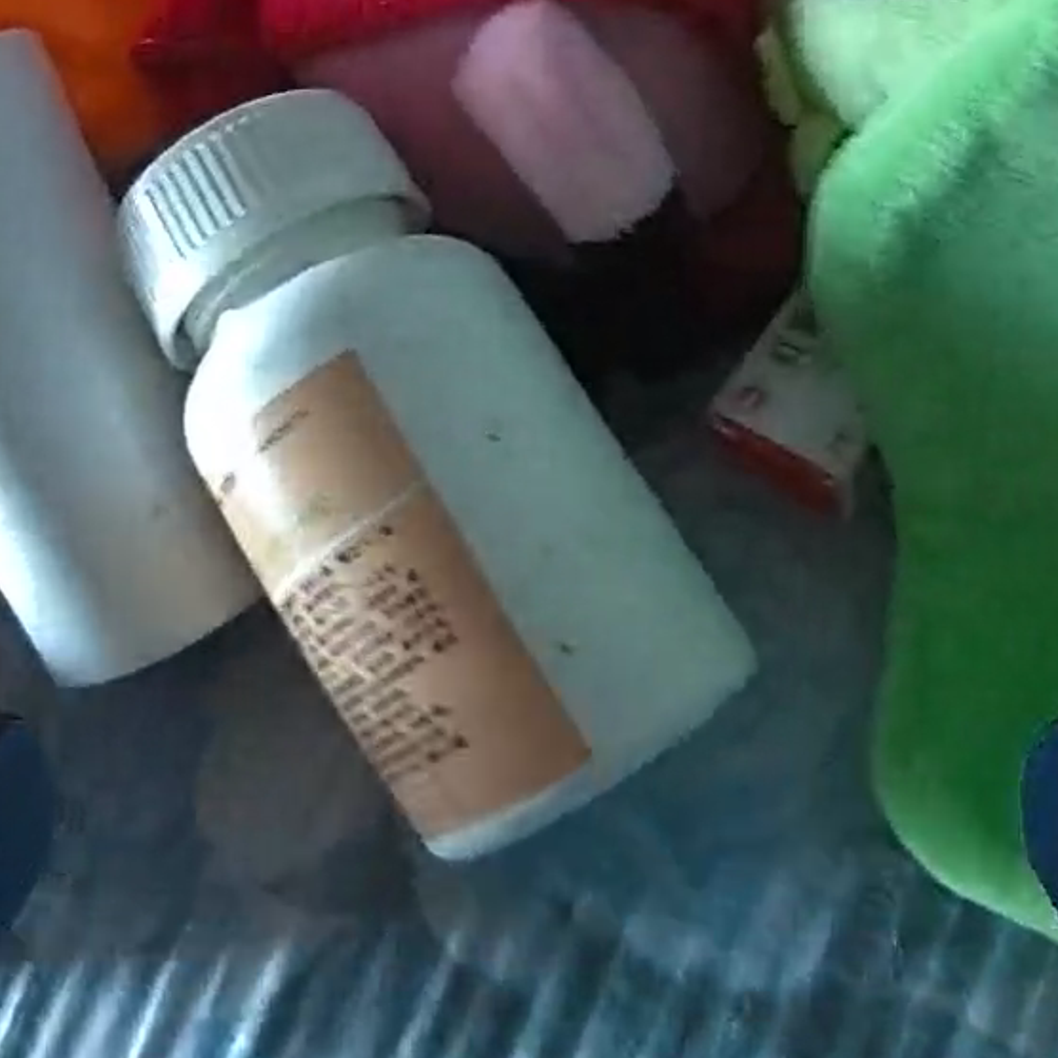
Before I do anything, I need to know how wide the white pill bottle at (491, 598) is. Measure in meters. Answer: 0.047 meters.
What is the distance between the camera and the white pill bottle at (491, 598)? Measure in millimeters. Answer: 132 millimeters.
